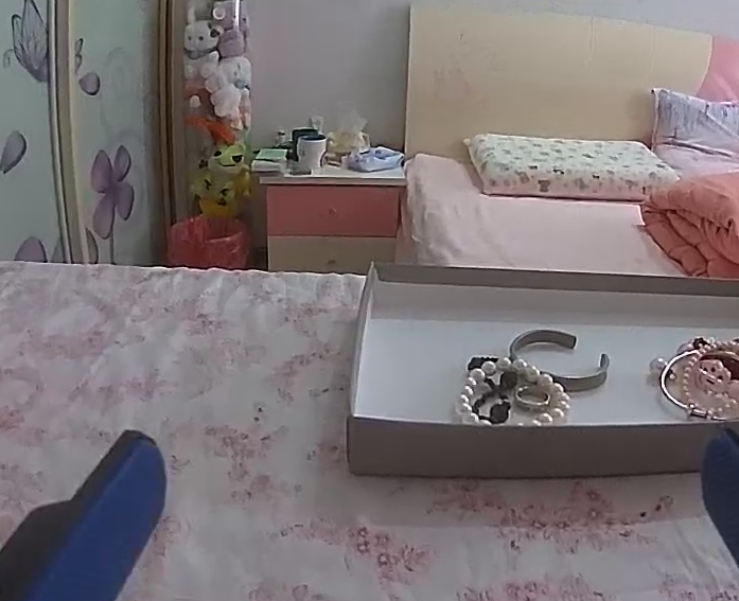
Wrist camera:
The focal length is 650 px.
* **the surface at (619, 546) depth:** 0.267 m
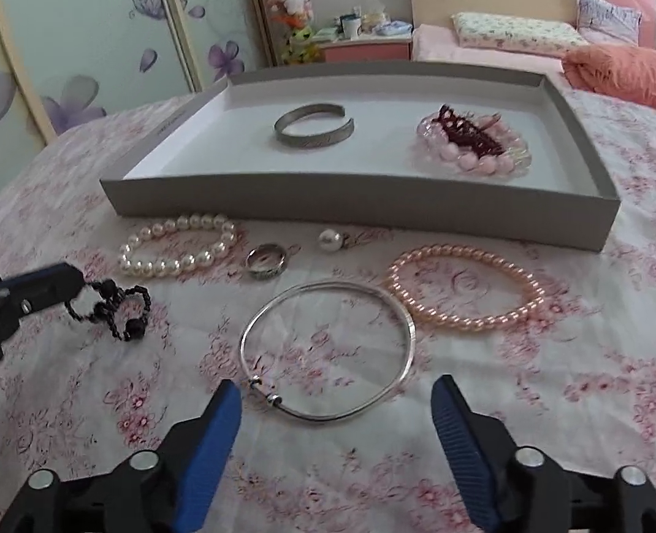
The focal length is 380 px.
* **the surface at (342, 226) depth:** 0.205 m
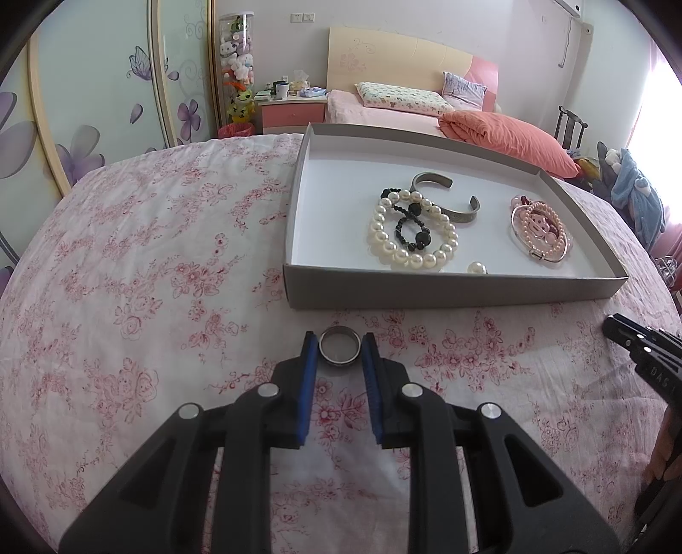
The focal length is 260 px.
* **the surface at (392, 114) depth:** 1.343 m
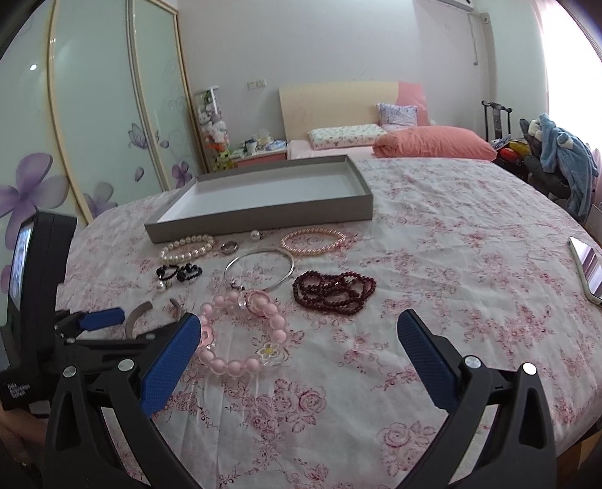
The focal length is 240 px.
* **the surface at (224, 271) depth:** 0.236 m
